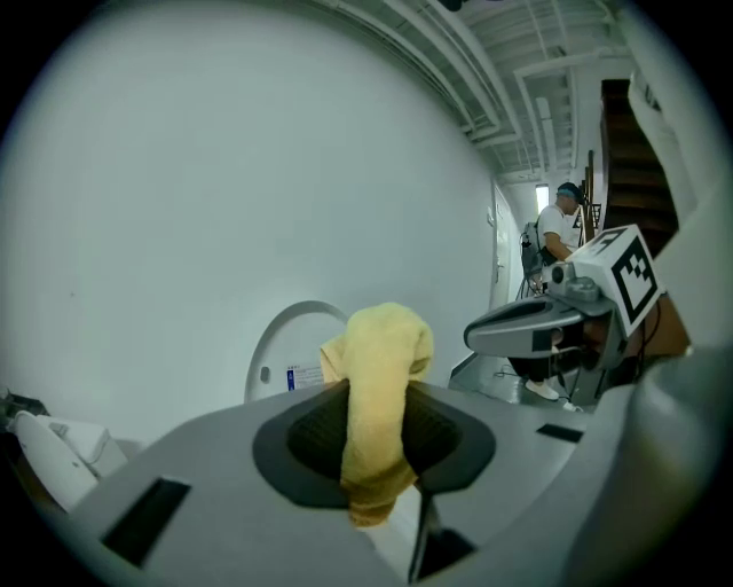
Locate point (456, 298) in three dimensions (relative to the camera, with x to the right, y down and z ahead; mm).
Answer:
(595, 27, 1078)

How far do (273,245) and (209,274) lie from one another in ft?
0.584

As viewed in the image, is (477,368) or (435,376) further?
(477,368)

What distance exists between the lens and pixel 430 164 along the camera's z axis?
79.9 centimetres

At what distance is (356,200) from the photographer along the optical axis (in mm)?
554

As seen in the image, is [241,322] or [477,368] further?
[477,368]

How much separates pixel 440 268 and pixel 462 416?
3.130 feet

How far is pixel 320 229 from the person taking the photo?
0.492m

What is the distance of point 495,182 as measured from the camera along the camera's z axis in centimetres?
163.4

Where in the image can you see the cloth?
(377, 385)

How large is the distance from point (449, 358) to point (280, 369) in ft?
3.757

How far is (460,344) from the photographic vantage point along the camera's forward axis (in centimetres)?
125.4

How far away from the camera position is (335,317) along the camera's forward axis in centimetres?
50.0

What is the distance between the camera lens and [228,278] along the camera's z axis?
14.20 inches

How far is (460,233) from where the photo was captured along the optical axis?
1.054 metres

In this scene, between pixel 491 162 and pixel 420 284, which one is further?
pixel 491 162

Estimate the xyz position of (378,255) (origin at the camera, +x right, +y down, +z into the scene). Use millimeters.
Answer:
(42, -148, 634)

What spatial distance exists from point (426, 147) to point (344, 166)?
2.080 ft
